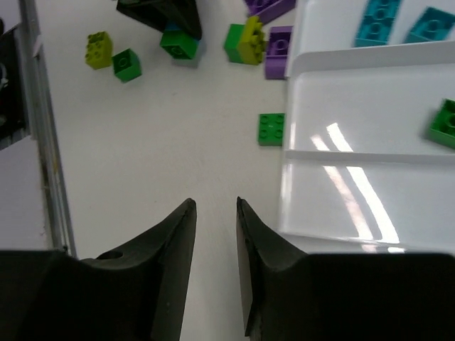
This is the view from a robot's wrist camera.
If a vertical line swept across the image from left to right, which would it hit last: the green brick at pixel (441, 131) or the yellow-green lego at pixel (98, 56)? Format: JSON
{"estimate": "the green brick"}
If the gripper moves right in the camera's view, relative to the yellow-green lego at pixel (98, 56) is it heading toward it or away from it? Format: JSON
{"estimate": "away from it"}
Sideways bump of the green lego at pixel (271, 128) with the gripper: leading edge is right or left, camera view? Format: JSON
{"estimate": "right"}
If you cropped inward from the right edge of this photo, which would be cut off first, the green brick at pixel (441, 131) or the green lego at pixel (271, 128)? Format: JSON
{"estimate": "the green brick"}
If the items were numbered upward starting from the bottom of the picture, which of the green lego at pixel (271, 128) or the yellow-green lego at pixel (98, 56) gets the smaller number? Format: JSON
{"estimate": "the green lego"}
If the photo were flipped horizontally, which side would the cyan lego at pixel (381, 12) be on, left or right? Format: JSON
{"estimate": "left"}
